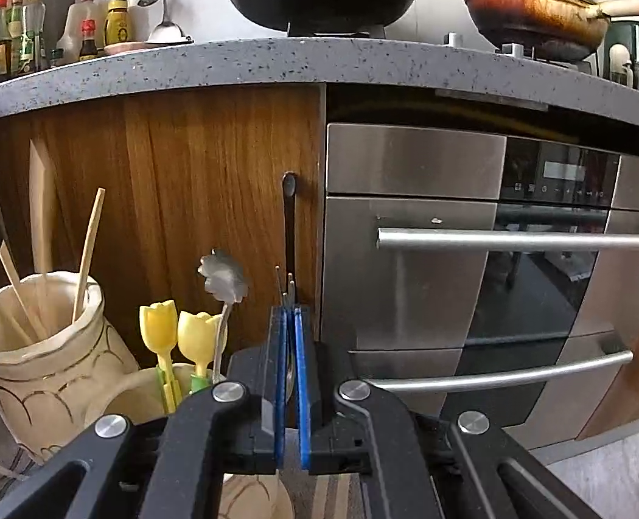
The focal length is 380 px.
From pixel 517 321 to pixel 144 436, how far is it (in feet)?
1.704

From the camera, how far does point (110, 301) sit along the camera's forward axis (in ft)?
1.528

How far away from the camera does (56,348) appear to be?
130mm

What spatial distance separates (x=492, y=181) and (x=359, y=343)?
0.261 m

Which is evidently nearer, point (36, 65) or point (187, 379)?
point (187, 379)

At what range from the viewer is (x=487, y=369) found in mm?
514

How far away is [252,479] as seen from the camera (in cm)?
14.5

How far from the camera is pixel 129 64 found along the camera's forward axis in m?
0.300

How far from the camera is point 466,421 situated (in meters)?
0.072

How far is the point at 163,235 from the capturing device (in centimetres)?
41.7

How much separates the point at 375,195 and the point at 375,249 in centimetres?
6.2

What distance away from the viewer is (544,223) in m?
0.406

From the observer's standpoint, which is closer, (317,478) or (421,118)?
(317,478)

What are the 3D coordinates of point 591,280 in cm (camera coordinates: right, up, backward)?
(39.9, -3.9, -44.4)

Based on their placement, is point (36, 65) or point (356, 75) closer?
point (356, 75)

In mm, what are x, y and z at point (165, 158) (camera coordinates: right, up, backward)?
(-168, 109, -375)

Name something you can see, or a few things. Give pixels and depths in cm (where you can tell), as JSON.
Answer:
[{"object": "steel oven", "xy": [505, 255]}, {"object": "smaller cream cup", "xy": [249, 510], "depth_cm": 14.0}, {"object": "thin dark-handled utensil", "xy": [288, 230], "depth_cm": 39.1}]

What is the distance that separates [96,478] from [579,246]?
18.84 inches
